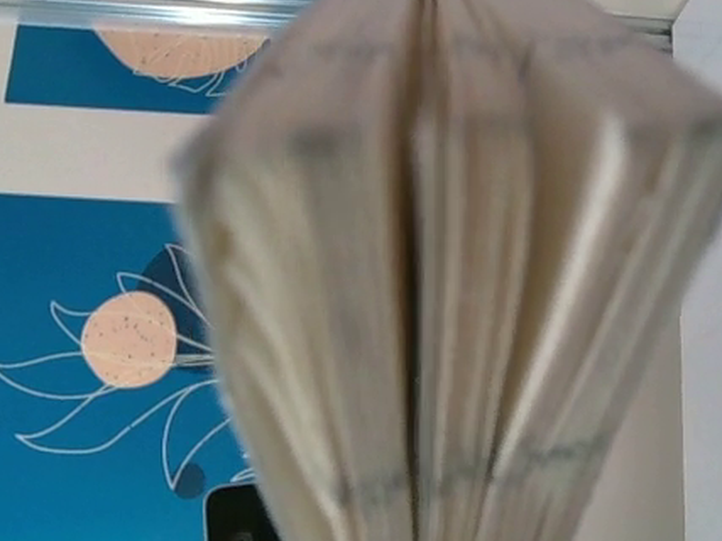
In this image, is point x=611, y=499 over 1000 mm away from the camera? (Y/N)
N

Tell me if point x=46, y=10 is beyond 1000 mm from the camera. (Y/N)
N

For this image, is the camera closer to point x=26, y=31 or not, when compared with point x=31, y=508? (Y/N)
N

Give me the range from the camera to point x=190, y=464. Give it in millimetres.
686

